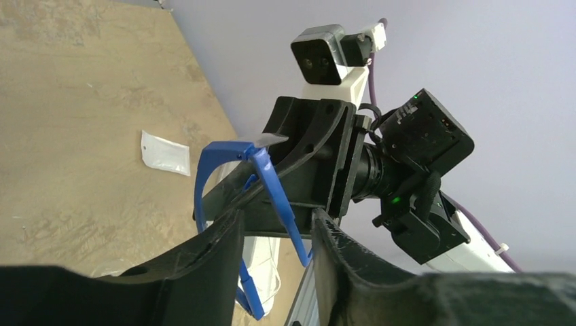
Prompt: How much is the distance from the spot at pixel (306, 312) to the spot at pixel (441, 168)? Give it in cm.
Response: 55.5 cm

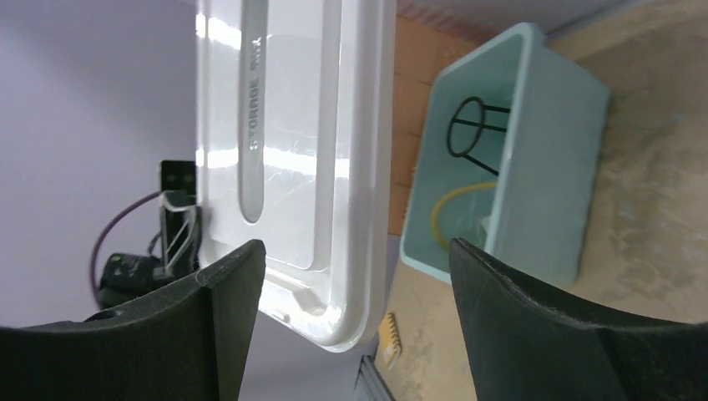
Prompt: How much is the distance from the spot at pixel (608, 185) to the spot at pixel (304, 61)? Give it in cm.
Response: 37.6 cm

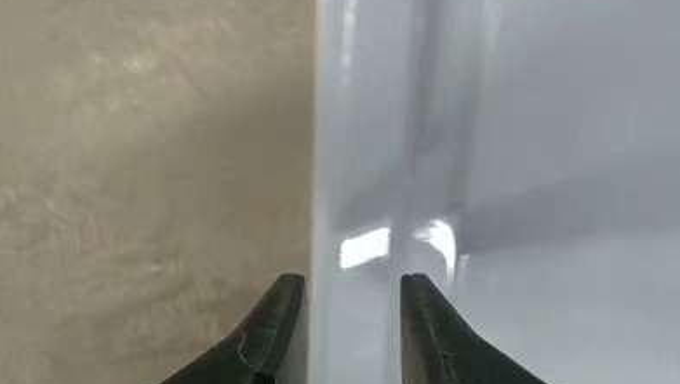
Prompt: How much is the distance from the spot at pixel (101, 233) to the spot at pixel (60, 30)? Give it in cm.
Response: 5.5 cm

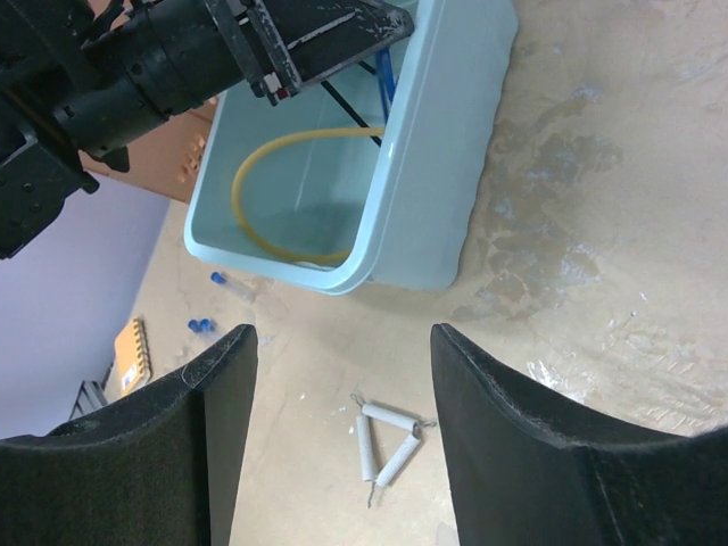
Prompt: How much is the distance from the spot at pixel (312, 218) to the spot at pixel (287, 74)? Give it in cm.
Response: 25.6 cm

